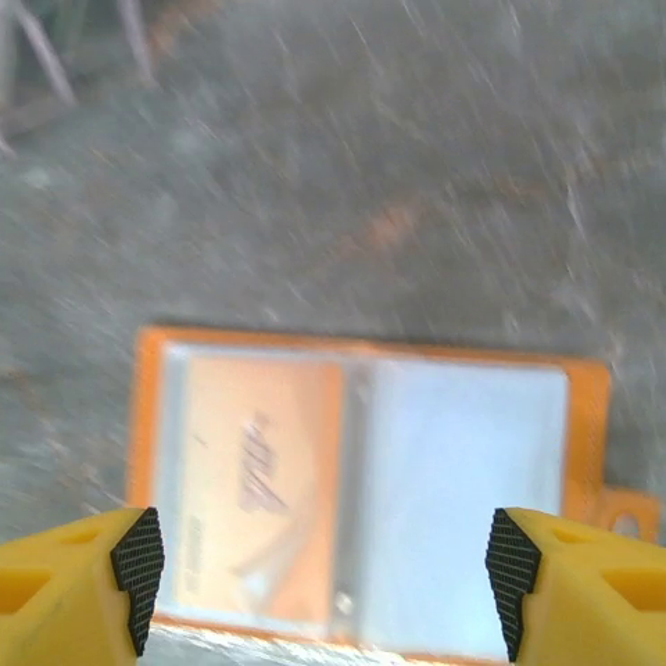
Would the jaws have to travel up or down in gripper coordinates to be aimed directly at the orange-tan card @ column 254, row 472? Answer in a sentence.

It's down in the gripper's frame.

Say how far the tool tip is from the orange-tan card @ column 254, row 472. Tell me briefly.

Approximately 9.4 cm.

